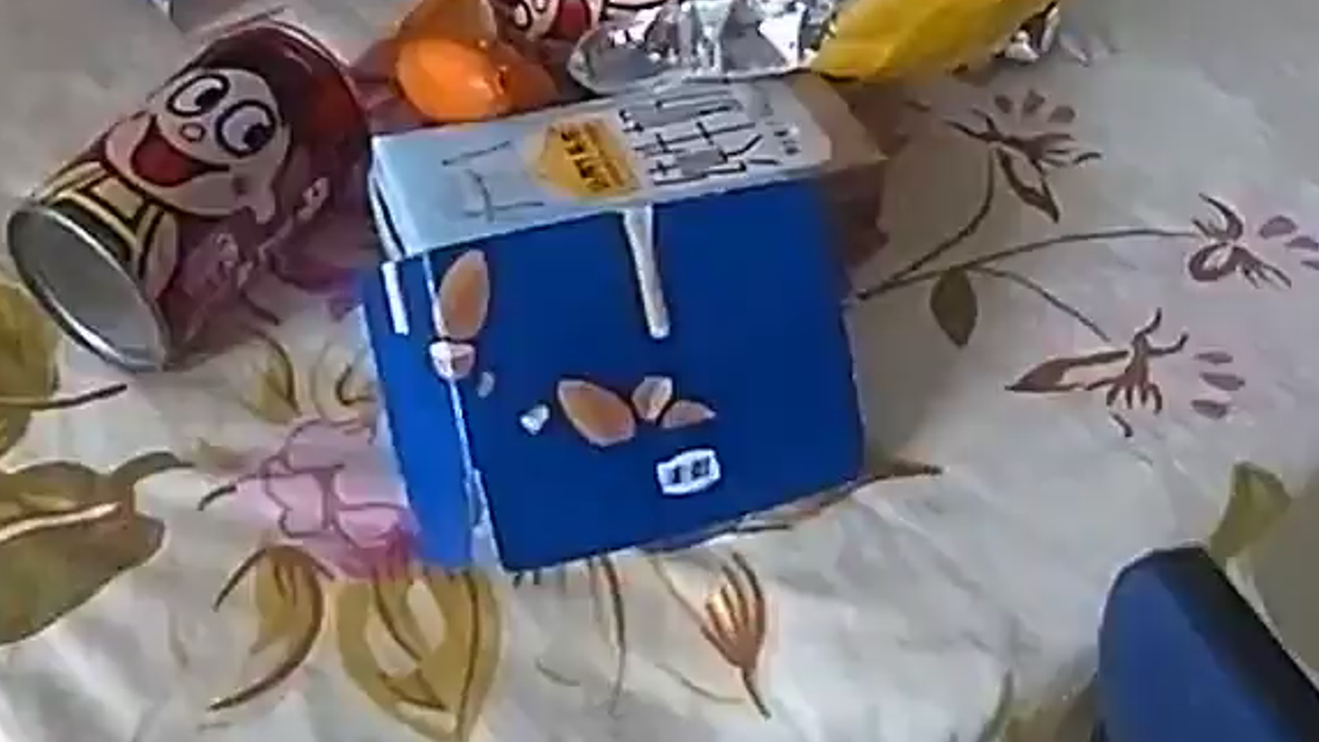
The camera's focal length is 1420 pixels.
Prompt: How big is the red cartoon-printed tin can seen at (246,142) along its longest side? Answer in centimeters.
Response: approx. 9.5 cm

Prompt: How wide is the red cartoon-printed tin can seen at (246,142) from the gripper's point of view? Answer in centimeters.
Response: approx. 4.8 cm

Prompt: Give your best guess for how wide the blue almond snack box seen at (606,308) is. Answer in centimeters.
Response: approx. 10.3 cm

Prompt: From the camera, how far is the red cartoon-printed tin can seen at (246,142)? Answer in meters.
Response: approx. 0.334 m

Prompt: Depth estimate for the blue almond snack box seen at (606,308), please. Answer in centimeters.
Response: approx. 29.5 cm

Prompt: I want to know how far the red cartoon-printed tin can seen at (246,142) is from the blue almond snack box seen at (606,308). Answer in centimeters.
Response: approx. 9.8 cm

